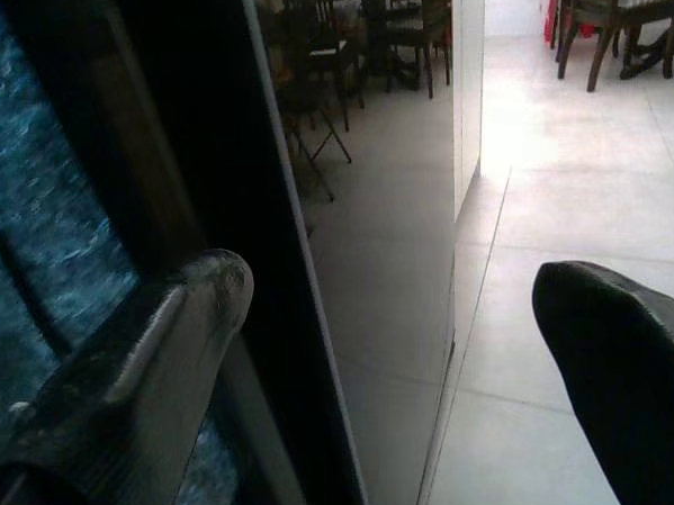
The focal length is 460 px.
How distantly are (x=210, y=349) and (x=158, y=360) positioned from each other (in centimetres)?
1.9

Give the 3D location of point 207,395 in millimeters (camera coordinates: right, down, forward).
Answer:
(-23, 26, 83)

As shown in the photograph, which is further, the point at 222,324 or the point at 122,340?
the point at 222,324

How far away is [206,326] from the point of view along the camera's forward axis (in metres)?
0.08

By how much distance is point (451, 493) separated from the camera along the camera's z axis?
32.25 inches

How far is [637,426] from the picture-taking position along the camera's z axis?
2.81 inches

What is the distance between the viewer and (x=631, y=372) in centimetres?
7.3

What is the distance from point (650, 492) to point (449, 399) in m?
0.90

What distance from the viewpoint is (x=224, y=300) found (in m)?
0.09

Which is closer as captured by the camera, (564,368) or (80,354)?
(80,354)

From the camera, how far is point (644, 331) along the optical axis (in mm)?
71

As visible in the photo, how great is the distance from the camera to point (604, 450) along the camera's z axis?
0.258 ft

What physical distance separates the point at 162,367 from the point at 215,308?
0.81 inches

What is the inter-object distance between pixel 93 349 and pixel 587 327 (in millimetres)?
84

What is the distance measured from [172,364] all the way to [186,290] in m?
0.01

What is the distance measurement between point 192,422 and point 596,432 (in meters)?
0.07

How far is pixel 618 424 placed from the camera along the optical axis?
2.99 inches

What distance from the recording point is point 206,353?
81 millimetres

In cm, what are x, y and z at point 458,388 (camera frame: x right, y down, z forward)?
(24.5, 27.4, 92.4)

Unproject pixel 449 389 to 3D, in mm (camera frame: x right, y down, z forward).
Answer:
(227, 276, 926)
